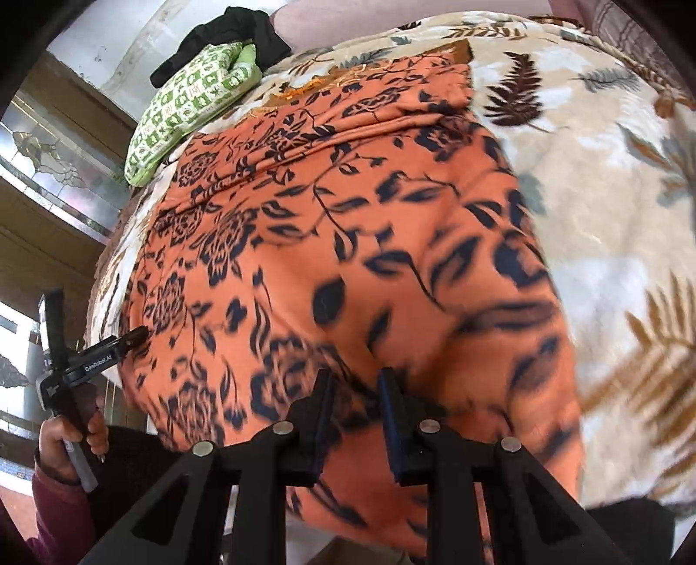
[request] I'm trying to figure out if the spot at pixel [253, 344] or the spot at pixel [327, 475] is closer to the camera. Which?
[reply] The spot at pixel [327, 475]
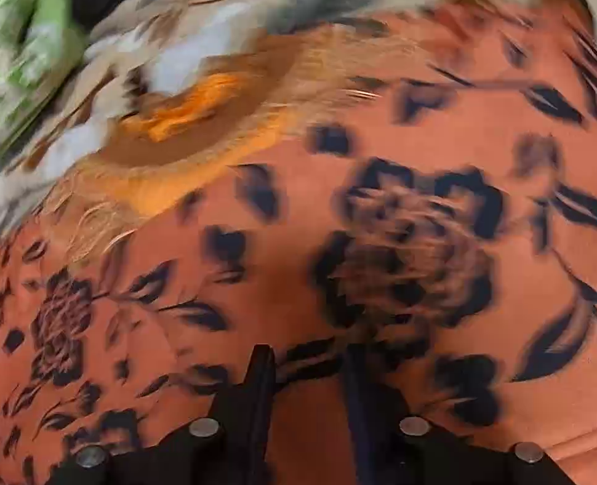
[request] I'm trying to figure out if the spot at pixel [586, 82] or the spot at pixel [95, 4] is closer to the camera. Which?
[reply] The spot at pixel [586, 82]
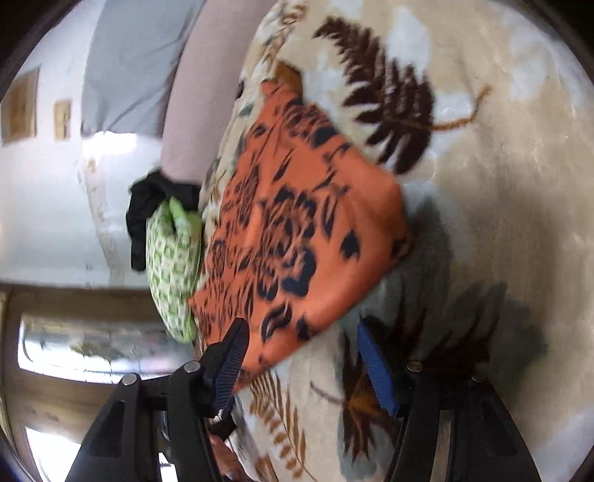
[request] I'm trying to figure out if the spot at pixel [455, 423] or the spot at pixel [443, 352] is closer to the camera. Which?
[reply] The spot at pixel [455, 423]
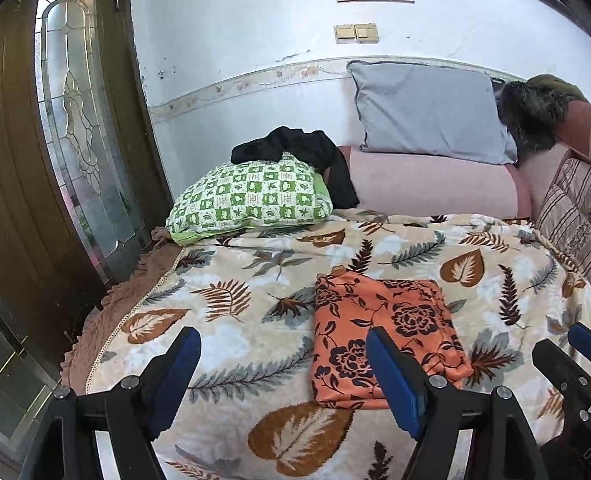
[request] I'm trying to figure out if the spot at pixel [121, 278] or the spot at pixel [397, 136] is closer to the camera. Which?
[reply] The spot at pixel [397, 136]
